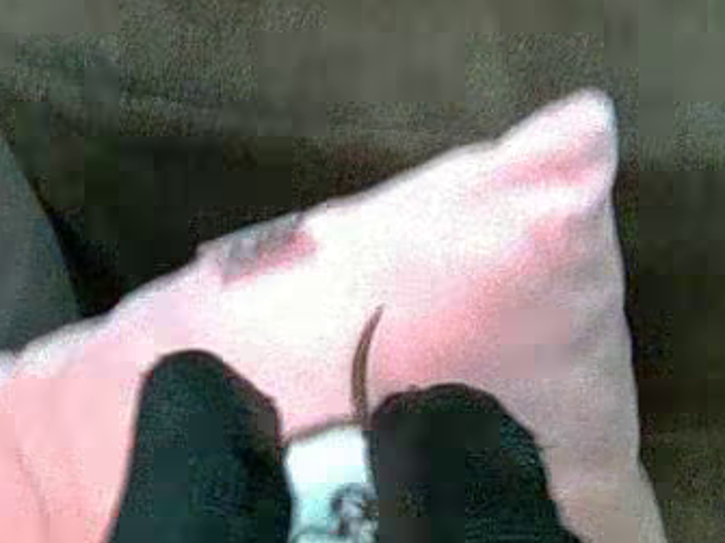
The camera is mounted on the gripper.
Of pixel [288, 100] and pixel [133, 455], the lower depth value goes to pixel [133, 455].
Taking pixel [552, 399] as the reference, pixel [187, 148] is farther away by 0.04 metres.
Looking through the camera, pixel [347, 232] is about 0.24 metres away.
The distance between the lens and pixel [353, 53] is 0.24 metres.
